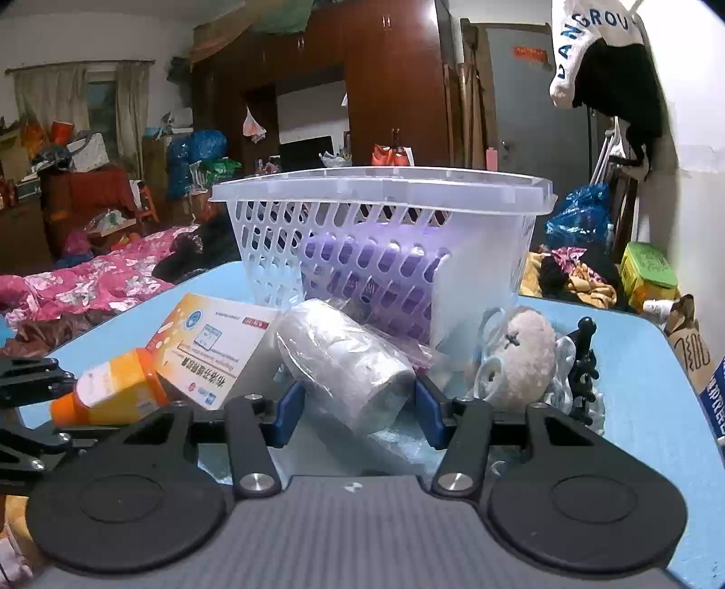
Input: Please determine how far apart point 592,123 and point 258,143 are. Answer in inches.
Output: 117.4 in
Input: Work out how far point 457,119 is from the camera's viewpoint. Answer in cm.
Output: 217.9 cm
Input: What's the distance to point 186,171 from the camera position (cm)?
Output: 277.1 cm
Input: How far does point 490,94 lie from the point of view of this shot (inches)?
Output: 82.2 in
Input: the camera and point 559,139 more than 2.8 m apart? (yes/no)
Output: no
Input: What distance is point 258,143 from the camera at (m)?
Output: 2.973 m
